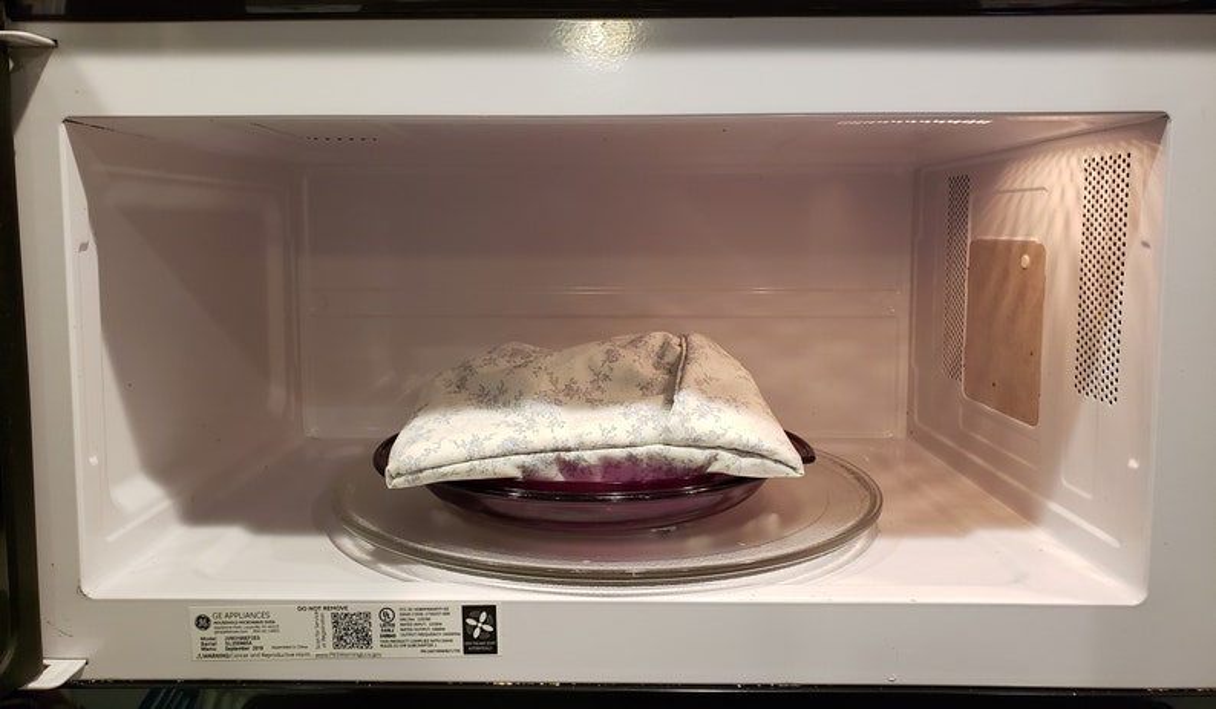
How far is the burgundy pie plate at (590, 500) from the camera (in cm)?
79.2
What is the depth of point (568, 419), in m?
0.76
